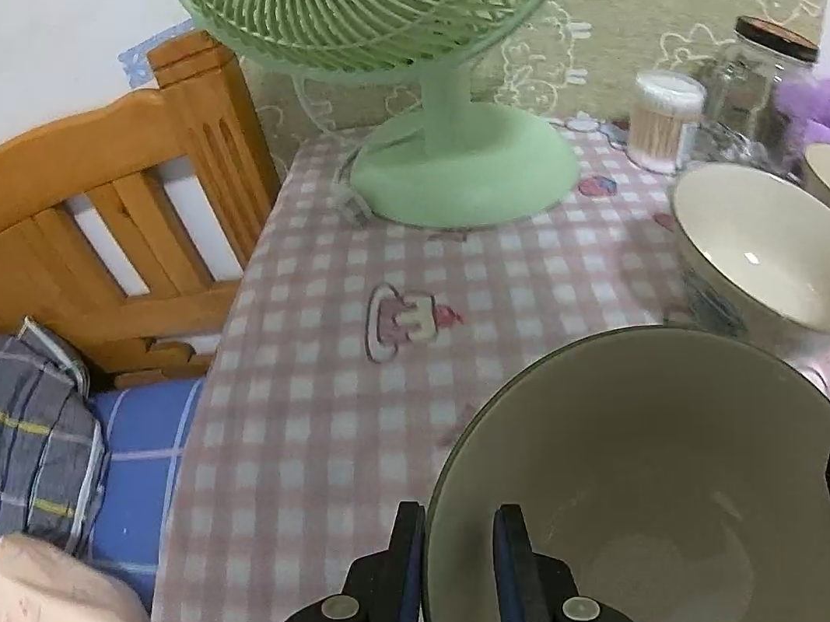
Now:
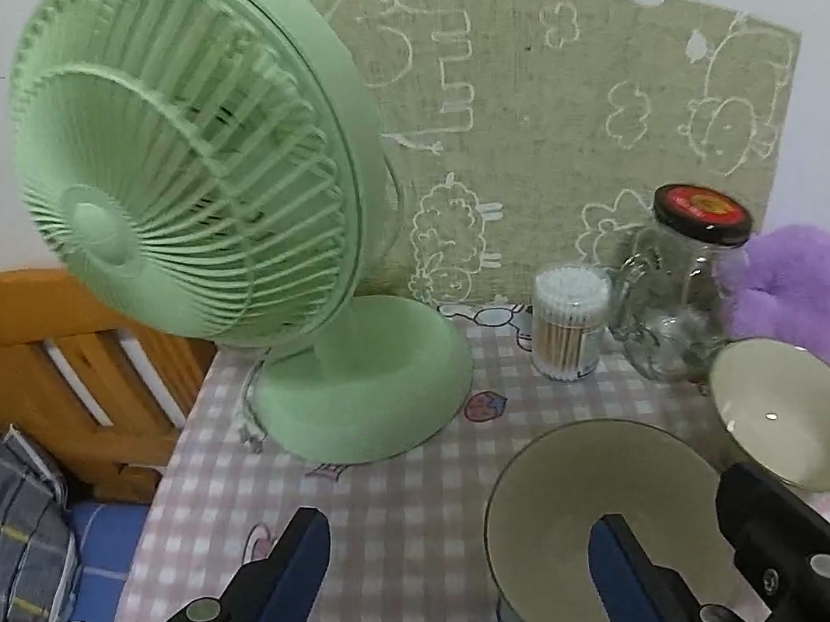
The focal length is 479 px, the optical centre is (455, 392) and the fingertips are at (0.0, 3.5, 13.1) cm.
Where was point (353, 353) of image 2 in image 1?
[465, 132]
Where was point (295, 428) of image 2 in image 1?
[407, 200]
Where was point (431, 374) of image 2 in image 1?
[543, 154]
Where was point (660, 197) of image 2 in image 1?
[744, 21]
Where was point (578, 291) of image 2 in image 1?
[678, 87]
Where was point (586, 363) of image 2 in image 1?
[682, 158]
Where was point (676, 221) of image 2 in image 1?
[762, 36]
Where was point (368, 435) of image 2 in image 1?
[489, 202]
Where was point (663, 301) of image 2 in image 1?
[739, 118]
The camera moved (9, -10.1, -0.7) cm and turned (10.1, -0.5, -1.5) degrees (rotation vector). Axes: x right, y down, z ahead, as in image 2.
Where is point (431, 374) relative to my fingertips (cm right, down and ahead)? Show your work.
In image 1: (543, 154)
Lens distortion: too large to triangulate
Depth by eye ~ 34.6 cm
Right of the camera = (x - centre x) * depth / focal length = (431 - 455) * 34.6 / 479 = -1.7 cm
Down from the camera = (y - centre y) * depth / focal length = (374 - 392) * 34.6 / 479 = -1.3 cm
Offset = (right, down, depth) - fingertips = (-1.7, -1.3, 34.6) - (0.0, 3.5, 13.1) = (-1.7, -4.8, 21.5) cm
Between the fingers? no
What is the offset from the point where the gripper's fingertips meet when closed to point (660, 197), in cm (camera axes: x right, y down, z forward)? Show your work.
In image 1: (744, 21)
Lens distortion: too large to triangulate
Depth by eye ~ 27.7 cm
Right of the camera ~ 13.5 cm
Down from the camera ~ -12.9 cm
Offset = (right, down, depth) - fingertips = (13.5, -12.9, 27.7) - (0.0, 3.5, 13.1) = (13.5, -16.4, 14.6) cm
Between the fingers? no
